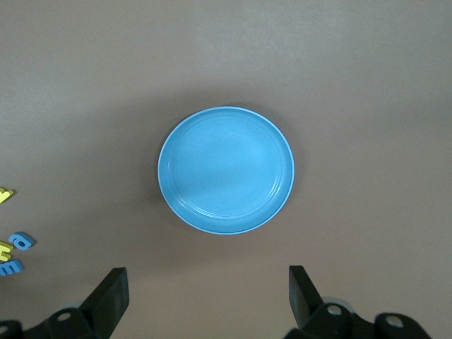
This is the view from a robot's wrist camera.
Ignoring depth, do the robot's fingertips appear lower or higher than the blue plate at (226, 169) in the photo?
lower
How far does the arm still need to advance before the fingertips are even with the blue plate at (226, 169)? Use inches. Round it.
10 inches
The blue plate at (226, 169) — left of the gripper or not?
nope
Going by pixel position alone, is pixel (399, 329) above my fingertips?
nope
